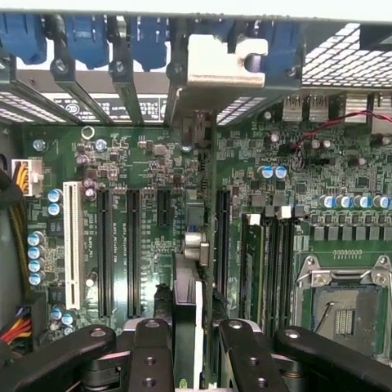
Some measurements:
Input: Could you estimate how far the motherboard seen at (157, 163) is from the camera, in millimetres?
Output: Around 223 mm.
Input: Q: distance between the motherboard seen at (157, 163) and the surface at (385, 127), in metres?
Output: Around 0.148 m.
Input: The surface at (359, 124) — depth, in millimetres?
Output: Around 212 mm.
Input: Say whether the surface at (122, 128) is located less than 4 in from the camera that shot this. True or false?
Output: False.
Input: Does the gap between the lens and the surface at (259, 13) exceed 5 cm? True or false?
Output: True.
